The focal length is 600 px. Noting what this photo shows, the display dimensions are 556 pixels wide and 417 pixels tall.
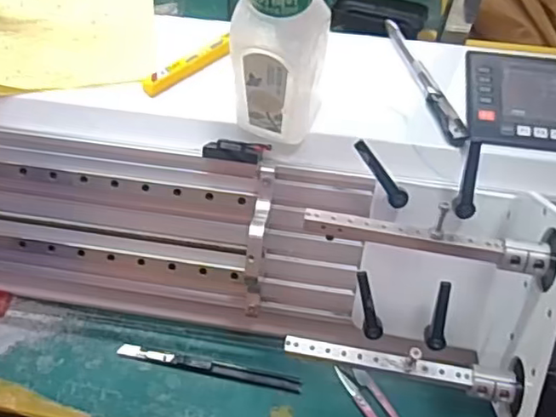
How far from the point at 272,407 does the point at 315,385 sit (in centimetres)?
3.9

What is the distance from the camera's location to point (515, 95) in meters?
0.476

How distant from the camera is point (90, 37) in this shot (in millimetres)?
517

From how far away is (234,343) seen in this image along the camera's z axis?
1.668 feet

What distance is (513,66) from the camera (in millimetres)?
495

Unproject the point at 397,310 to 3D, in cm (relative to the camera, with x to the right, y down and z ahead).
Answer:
(8.9, 7.6, 45.9)

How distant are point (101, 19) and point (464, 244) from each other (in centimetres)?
36.5

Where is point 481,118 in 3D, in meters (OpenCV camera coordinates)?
(0.153, -0.068, 0.464)

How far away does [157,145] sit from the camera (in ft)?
1.578

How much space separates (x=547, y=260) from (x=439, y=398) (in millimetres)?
181

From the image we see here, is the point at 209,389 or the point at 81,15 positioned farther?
the point at 81,15

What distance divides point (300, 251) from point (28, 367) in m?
0.247

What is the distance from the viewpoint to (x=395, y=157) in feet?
1.501

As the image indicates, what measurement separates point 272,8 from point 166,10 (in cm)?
41.4

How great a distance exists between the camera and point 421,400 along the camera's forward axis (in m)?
0.478

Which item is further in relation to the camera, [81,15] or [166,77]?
[81,15]

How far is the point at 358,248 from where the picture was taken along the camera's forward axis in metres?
0.465

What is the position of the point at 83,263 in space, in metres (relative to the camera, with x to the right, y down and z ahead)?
(-0.157, 0.044, 0.482)

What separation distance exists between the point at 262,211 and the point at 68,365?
0.215 meters

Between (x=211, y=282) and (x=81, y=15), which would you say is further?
(x=81, y=15)

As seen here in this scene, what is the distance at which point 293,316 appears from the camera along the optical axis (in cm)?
48.9
